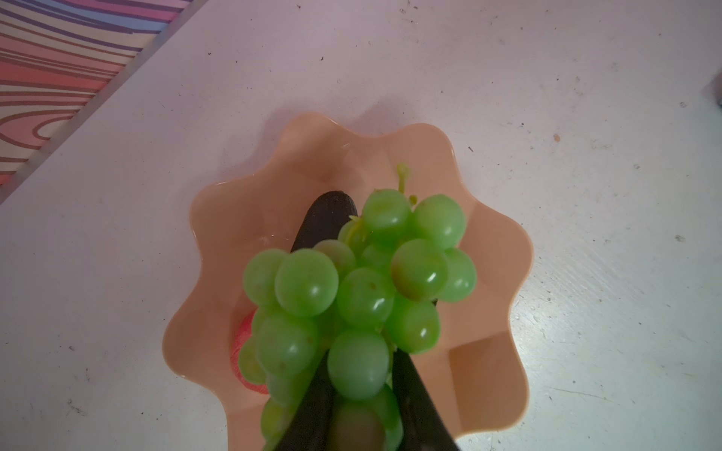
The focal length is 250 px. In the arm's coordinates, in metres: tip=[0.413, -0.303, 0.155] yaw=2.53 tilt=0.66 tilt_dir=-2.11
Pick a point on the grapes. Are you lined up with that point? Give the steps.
Grapes: pixel (363, 289)
Going straight down, the gripper lands at: (361, 367)
Offset right in the image: about 0.002 m
Offset up in the image: about 0.028 m
Image right, in the arm's axes = (cos(yaw), sin(yaw)) = (cos(2.53), sin(2.53)) = (-0.819, 0.574)
Image up, in the arm's axes = (-sin(yaw), cos(yaw)) = (-0.574, -0.819)
Move = offset right * image right + offset up * image up = 0.002 * (-0.819, 0.574) + 0.028 * (-0.574, -0.819) = (-0.018, -0.022) m
Goal = tip + move = (0.413, -0.303) + (-0.018, -0.022) = (0.395, -0.325) m
Length of the move = sqrt((-0.018)^2 + (-0.022)^2) = 0.028 m
Lined up (within 0.02 m)? 0.028 >= 0.02, so no
